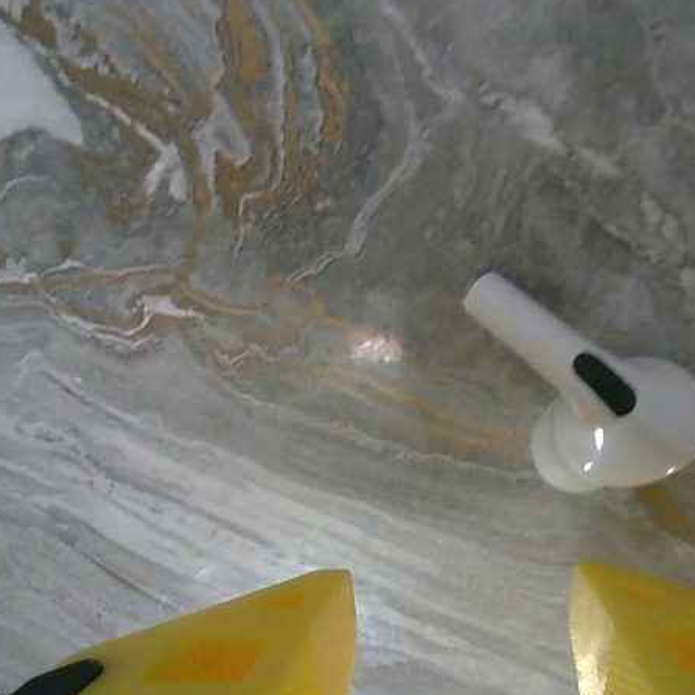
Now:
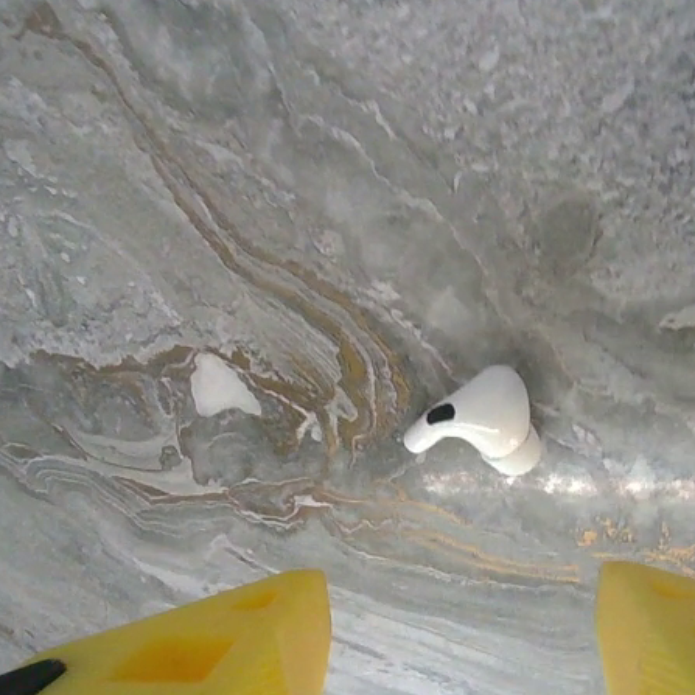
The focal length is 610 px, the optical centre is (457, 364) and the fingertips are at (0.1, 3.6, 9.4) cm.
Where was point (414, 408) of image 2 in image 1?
[352, 145]
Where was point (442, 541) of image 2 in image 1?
[374, 389]
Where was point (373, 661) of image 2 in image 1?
[258, 549]
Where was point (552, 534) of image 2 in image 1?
[555, 393]
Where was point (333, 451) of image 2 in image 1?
[206, 221]
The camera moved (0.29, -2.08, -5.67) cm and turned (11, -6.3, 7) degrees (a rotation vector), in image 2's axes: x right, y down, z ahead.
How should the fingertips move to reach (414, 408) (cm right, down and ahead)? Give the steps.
Match in image 1: (352, 145)
Lens distortion: small
With the camera's turn undone = (352, 145) rotated by (-11, 6.3, -7) degrees = (406, 281)
Parallax in y = 281 - 408 = -127 px
Pixels from centre = 281 - 364 = -83 px
Depth = (focal length * move down - pixels from centre * move ahead) / parallax = (610 * (-2.08) - (-83) * (-5.67)) / (-127) = (-1268.8 - 470.61) / (-127) = -1739.41 / (-127) = 13.7 cm
Right of the camera = (x - centre x) * depth / focal length = (414 - 457) * 13.7 / 610 = -1.0 cm
Down from the camera = (y - centre y) * depth / focal length = (408 - 364) * 13.7 / 610 = 1.0 cm
From the fingertips = (right, down, depth) - fingertips = (-1.0, 1.0, 13.7) - (0.1, 3.6, 9.4) = (-1.1, -2.6, 4.3) cm
Between the fingers? no
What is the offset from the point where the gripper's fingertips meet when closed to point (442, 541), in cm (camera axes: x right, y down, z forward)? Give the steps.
Match in image 1: (374, 389)
Lens distortion: small
With the camera's turn undone = (374, 389) rotated by (-11, 6.3, -7) degrees = (451, 514)
Parallax in y = 514 - 541 = -27 px
Pixels from centre = 514 - 364 = 150 px
Depth = (focal length * move down - pixels from centre * move ahead) / parallax = (610 * (-2.08) - 150 * (-5.67)) / (-27) = (-1268.8 - (-850.5)) / (-27) = -418.3 / (-27) = 15.5 cm
Right of the camera = (x - centre x) * depth / focal length = (442 - 457) * 15.5 / 610 = -0.4 cm
Down from the camera = (y - centre y) * depth / focal length = (541 - 364) * 15.5 / 610 = 4.5 cm
From the fingertips = (right, down, depth) - fingertips = (-0.4, 4.5, 15.5) - (0.1, 3.6, 9.4) = (-0.5, 0.9, 6.1) cm
Between the fingers? no
